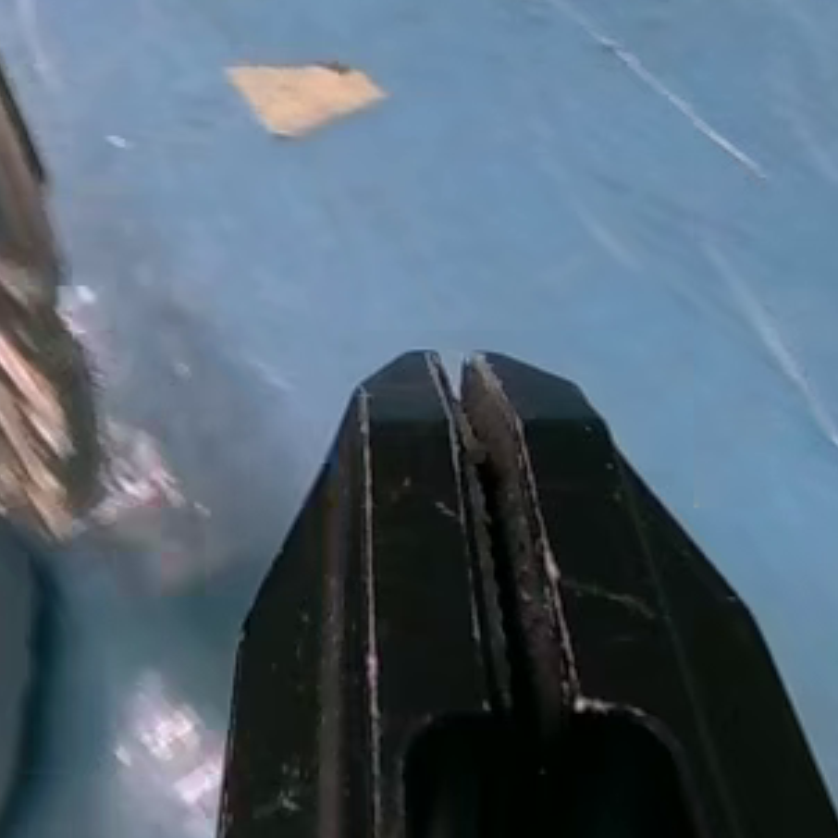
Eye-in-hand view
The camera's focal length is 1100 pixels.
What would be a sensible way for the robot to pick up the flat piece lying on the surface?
Lower the fingertips close to the surface and pinch it gently by opposite edges.

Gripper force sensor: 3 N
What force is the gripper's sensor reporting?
3 N

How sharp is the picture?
Somewhat blurry

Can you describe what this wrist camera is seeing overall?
A black two-fingered gripper points out over a scuffed blue surface. A flat tan piece lies beyond its fingertips, and a blurry, shiny brownish object is partly visible at the left edge. Bright reflections show on the surface at the lower left.

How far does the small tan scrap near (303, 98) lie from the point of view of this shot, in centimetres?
23.3 centimeters

